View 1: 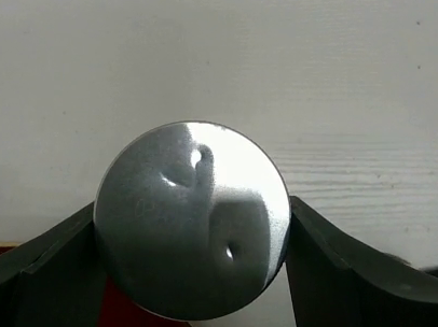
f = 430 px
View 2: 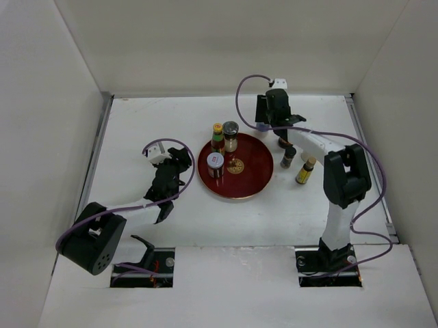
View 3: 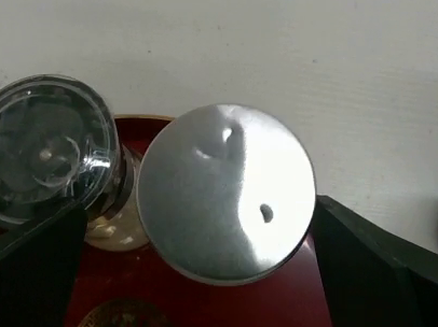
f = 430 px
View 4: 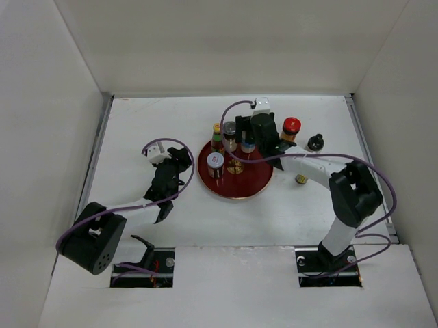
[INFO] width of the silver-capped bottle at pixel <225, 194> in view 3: 5.6 cm
